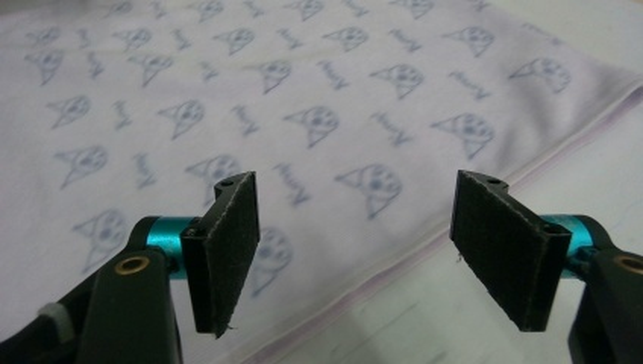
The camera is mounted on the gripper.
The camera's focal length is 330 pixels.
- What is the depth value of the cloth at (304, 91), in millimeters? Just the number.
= 206
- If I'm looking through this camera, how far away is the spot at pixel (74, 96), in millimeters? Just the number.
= 224
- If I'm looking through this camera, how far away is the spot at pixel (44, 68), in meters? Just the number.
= 0.246
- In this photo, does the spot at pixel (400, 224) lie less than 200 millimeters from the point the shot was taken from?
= yes
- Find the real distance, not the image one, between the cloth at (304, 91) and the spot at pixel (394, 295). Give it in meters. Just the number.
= 0.131
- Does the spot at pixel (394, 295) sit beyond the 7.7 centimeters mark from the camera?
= yes
